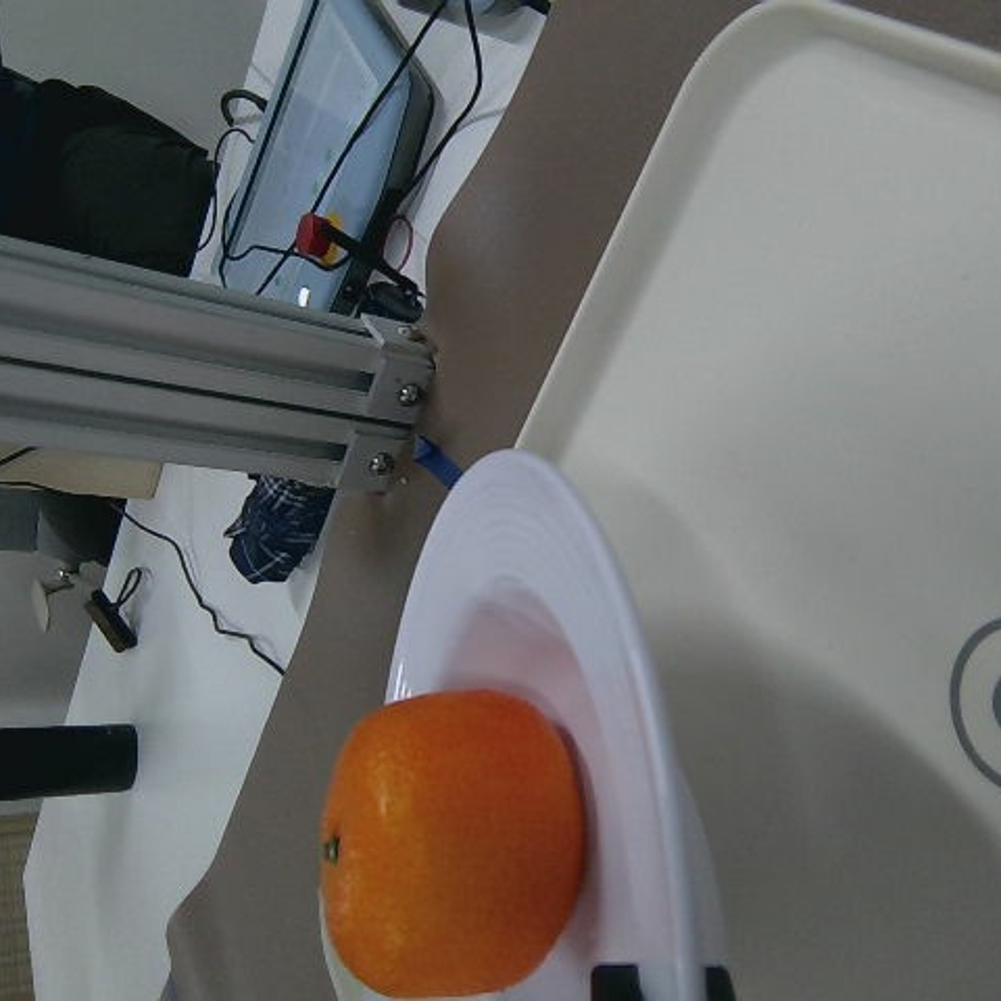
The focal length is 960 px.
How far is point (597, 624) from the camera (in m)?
0.17
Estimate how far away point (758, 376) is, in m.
0.26
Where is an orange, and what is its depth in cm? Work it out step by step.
Position in the image: (455, 828)
Edge pixels: (322, 843), (582, 843)
Apparent size = 582 - 322 = 260 px
Physical size: about 5.3 cm
Depth = focal length * physical size / apparent size = 960 * 5.3 / 260 = 19.6 cm
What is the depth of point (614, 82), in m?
0.32
